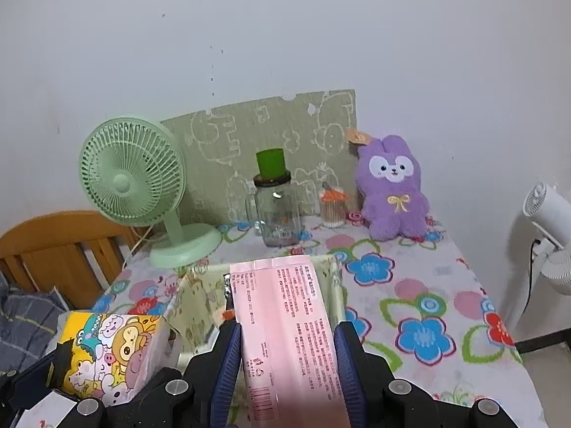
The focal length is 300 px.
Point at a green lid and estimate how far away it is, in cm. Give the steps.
Position in the image: (272, 158)
Opposite edges: (269, 149), (273, 178)
Span in pixels = √((273 − 269)² + (178 − 149)²) = 29 px
Real span ≈ 5.4 cm
Depth = focal length × real span / span in pixels = 300 × 5.4 / 29 = 55.9 cm
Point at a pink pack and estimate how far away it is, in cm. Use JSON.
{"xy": [296, 403], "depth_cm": 10.3}
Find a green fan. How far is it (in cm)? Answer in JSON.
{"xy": [131, 162], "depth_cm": 43.3}
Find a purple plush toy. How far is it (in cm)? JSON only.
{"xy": [386, 171], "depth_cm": 54.5}
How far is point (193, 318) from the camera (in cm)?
36.4
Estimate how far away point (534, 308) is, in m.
0.831
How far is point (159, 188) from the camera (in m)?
0.475
